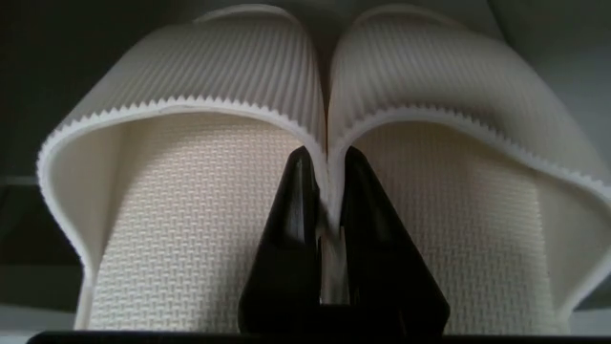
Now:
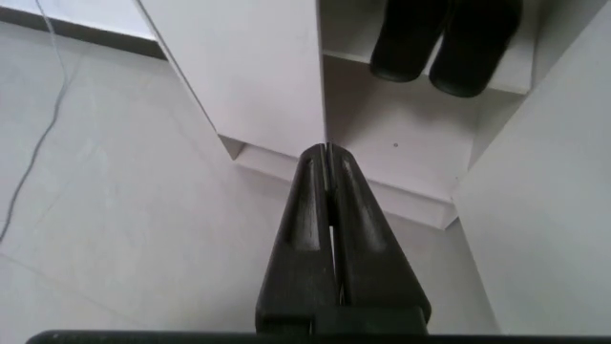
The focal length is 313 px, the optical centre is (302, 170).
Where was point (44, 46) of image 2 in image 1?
out of view
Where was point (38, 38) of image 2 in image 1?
out of view
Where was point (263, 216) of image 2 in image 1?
out of view
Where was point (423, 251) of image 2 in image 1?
out of view
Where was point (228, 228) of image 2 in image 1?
out of view
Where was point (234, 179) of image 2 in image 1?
out of view
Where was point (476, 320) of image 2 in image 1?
out of view
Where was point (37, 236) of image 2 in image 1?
out of view
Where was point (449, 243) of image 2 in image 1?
out of view
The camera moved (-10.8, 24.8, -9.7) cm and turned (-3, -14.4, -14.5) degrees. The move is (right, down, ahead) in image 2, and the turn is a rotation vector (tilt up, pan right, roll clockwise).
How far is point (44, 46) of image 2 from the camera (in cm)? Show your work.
In image 1: out of view, so can't triangulate
Depth by eye ~ 119.9 cm
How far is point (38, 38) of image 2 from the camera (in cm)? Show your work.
In image 1: out of view, so can't triangulate
Depth by eye ~ 121.8 cm
